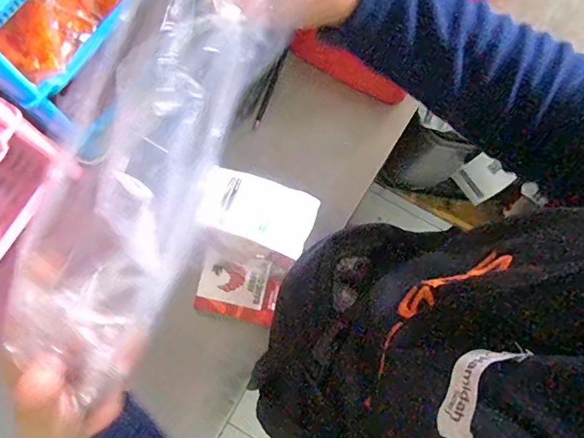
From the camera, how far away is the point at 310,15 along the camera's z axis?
290 mm

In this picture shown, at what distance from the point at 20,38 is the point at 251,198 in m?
0.299

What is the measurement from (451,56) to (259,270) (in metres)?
0.370

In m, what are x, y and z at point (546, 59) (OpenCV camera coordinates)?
(0.170, -0.107, 0.332)

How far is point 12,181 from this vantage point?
641 mm

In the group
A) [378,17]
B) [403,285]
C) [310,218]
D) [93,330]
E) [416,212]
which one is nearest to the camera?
[93,330]

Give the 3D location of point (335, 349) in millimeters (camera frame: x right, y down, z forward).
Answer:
(35, 105, 385)

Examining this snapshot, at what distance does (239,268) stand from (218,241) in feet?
0.150

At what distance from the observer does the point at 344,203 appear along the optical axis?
0.781 m

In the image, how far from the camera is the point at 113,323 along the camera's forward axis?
0.893ft

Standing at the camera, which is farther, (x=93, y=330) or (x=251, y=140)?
(x=251, y=140)

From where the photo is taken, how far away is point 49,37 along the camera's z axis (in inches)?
19.70

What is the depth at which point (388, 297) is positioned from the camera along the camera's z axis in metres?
0.380

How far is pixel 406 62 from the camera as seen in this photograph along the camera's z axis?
0.326m

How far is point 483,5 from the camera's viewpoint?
1.052ft

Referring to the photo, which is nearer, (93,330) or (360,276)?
(93,330)

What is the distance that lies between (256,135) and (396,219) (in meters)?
0.799

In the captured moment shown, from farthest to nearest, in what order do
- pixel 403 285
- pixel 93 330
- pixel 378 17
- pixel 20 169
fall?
pixel 20 169 > pixel 403 285 > pixel 378 17 > pixel 93 330

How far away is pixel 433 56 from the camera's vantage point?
1.054ft

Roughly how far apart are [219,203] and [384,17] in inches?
11.78

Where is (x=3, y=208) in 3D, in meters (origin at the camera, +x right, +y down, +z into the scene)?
(-0.400, -0.014, 0.640)

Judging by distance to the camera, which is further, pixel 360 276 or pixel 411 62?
pixel 360 276

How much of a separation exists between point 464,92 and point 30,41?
1.433 ft
